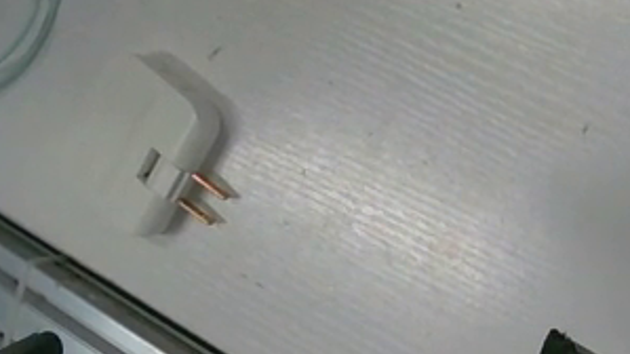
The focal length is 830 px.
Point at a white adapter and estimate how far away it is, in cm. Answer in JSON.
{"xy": [156, 108], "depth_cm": 32.3}
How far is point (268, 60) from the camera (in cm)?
31.5
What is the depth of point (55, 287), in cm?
37.4
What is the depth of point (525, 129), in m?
0.27
